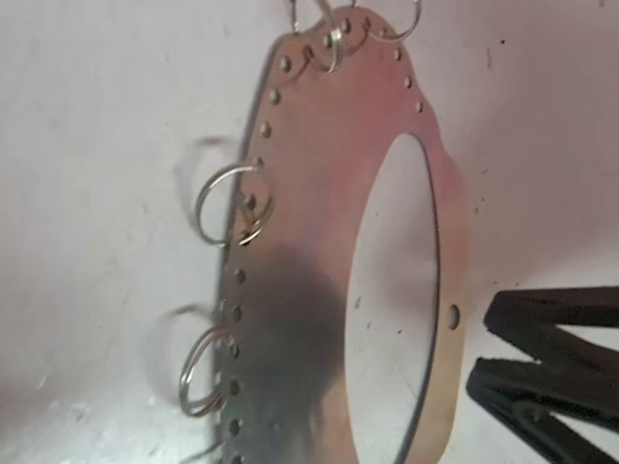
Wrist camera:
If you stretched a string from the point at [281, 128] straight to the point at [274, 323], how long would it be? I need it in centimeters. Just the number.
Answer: 5.3
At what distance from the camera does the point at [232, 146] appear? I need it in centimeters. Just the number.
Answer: 15.6
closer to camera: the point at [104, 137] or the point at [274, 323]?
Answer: point at [104, 137]
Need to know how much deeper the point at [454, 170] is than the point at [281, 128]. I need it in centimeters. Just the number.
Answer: 6.4
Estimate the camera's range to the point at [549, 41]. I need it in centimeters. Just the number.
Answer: 28.3
